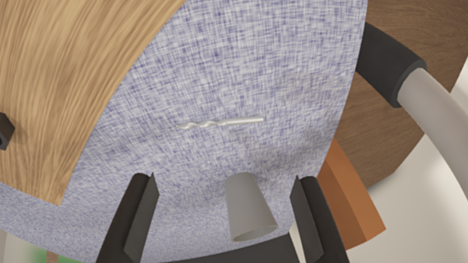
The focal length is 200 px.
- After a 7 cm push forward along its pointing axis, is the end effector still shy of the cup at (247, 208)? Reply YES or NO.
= YES
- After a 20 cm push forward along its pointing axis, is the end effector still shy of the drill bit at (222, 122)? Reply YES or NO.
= NO
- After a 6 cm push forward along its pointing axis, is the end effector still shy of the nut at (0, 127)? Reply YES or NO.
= NO
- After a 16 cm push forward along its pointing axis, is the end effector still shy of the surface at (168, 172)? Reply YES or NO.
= NO
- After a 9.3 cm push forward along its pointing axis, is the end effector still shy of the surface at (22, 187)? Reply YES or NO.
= NO
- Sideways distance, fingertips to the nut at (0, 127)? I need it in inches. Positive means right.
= -8.8
